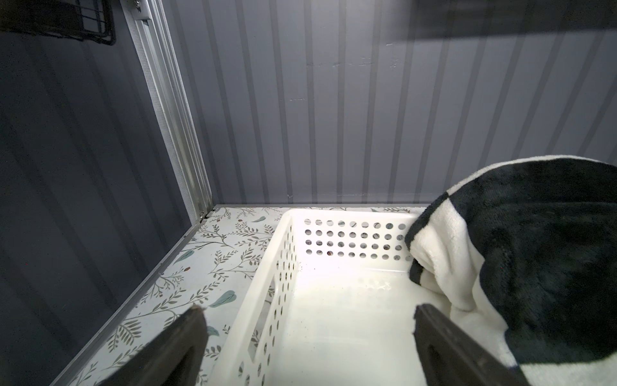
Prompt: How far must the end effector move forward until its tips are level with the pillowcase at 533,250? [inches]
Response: approx. 2.1 inches

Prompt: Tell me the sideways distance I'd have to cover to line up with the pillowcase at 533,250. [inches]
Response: 6.2 inches right

